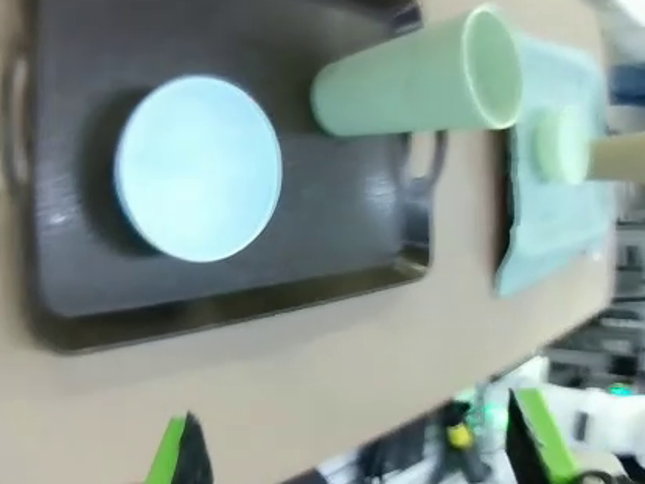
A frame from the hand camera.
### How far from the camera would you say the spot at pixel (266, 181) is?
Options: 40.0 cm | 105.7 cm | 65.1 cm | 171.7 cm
40.0 cm

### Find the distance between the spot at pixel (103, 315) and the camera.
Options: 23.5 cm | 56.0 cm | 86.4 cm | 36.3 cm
36.3 cm

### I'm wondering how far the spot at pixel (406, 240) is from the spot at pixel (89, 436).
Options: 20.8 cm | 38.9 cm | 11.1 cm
38.9 cm

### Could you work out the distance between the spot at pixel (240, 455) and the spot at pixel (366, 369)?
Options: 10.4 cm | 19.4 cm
19.4 cm

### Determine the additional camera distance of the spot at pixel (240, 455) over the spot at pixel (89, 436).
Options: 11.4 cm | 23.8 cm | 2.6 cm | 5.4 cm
11.4 cm

